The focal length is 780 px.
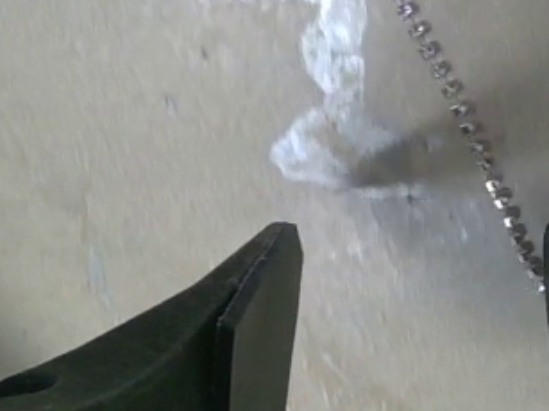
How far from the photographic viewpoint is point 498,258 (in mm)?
153

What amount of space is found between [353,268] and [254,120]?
38 millimetres

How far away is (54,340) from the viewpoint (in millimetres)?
226

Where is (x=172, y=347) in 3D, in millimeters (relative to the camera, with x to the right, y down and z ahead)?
(-11, 15, 90)

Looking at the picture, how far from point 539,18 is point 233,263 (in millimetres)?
66

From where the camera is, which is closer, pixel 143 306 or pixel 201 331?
pixel 201 331

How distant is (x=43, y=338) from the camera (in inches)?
8.98

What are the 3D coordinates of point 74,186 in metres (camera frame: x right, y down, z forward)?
(-0.046, -0.005, 0.196)

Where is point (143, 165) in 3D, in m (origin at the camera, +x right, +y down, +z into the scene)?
(-0.028, -0.009, 0.183)

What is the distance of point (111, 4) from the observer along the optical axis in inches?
6.55

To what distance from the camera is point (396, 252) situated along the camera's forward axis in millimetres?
163

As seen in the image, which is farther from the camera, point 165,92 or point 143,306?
point 143,306

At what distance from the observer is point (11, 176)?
0.667 feet

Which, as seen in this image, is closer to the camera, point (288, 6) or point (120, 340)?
point (120, 340)

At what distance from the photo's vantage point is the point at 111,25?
0.169 m

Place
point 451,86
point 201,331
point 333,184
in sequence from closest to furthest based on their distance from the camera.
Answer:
point 201,331, point 451,86, point 333,184

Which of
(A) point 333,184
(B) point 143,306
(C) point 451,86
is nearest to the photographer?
(C) point 451,86

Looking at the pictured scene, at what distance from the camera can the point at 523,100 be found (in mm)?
136

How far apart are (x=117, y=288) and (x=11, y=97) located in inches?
2.06

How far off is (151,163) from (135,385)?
10.8cm

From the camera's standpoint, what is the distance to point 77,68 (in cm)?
17.8

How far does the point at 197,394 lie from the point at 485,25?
3.23 inches

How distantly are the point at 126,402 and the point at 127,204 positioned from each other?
4.86 inches
